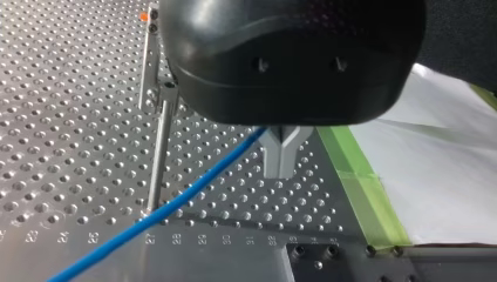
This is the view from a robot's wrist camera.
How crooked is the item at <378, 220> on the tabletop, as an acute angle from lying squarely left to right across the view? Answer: approx. 81 deg
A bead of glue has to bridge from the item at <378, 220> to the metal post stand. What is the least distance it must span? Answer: approx. 7.6 inches
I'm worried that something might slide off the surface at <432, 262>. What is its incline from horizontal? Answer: approx. 4 deg
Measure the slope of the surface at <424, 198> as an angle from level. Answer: approx. 2 deg
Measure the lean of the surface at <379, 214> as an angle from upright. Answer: approx. 90 deg
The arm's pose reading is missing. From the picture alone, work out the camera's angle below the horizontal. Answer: approx. 38 deg
